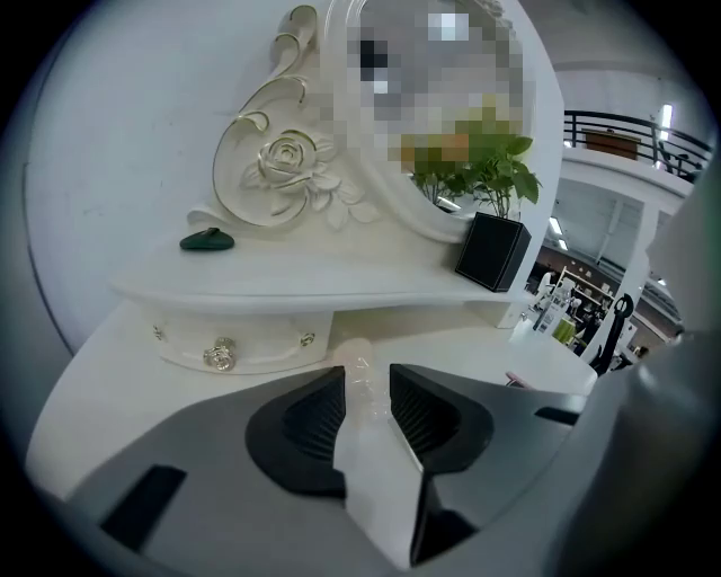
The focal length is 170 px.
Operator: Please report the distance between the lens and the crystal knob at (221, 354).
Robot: 9.4 centimeters
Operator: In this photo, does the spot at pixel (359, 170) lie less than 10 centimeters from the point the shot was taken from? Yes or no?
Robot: No
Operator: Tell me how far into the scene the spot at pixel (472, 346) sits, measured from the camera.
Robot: 24.8 centimeters
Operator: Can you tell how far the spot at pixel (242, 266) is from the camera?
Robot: 12.3 centimeters
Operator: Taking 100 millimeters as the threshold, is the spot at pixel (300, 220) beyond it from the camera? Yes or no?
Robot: Yes
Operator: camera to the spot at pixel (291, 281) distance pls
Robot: 12.1 centimeters
